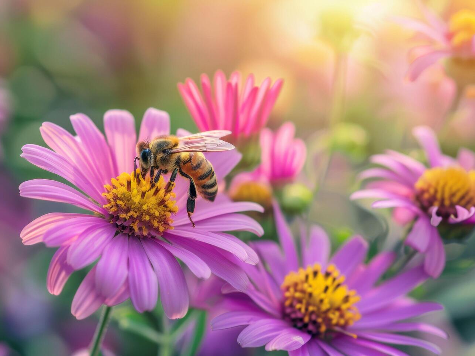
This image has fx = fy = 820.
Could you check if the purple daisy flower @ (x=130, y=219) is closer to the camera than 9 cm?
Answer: Nope.
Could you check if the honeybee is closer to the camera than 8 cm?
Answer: Nope.
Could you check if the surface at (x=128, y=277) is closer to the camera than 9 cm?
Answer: Nope.
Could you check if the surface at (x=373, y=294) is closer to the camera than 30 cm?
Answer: Yep.
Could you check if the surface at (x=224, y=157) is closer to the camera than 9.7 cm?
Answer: Nope.
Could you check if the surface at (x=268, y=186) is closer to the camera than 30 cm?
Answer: Yep.
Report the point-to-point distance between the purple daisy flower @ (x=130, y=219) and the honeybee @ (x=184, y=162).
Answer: 1.9 cm.
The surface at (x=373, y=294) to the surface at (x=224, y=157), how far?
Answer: 3.5 cm.
